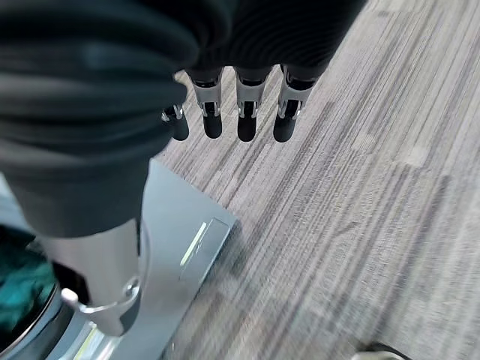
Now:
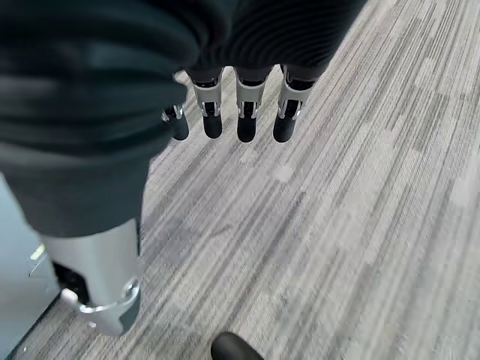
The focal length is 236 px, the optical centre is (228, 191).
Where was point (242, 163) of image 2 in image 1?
[356, 151]
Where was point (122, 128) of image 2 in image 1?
on the gripper
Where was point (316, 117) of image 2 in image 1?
[444, 83]
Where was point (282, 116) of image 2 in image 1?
on the gripper
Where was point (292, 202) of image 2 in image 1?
[433, 189]
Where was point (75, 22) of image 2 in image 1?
on the gripper
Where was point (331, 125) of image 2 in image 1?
[468, 90]
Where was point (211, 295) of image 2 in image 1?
[349, 299]
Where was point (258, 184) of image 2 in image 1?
[383, 173]
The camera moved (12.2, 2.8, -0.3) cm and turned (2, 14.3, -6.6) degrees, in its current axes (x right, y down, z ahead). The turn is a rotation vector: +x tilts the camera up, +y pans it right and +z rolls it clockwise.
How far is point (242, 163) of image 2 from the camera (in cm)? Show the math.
Match in image 1: (356, 151)
Lens distortion: small
Without the rotation = (356, 151) rotated by (-2, -14.3, 6.6) degrees = (290, 173)
Parallax in x = 290 - 242 = 48 px
Pixels from centre = 290 - 228 = 62 px
Depth = (focal length * move right - pixels from centre * move ahead) / parallax = (236 * 12.2 - 62 * (-0.3)) / 48 = (2879.2 - (-18.6)) / 48 = 2897.8 / 48 = 60.4 cm
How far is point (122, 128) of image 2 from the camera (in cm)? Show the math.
Match in image 1: it moves with the camera, so can't triangulate
Depth: about 5.2 cm
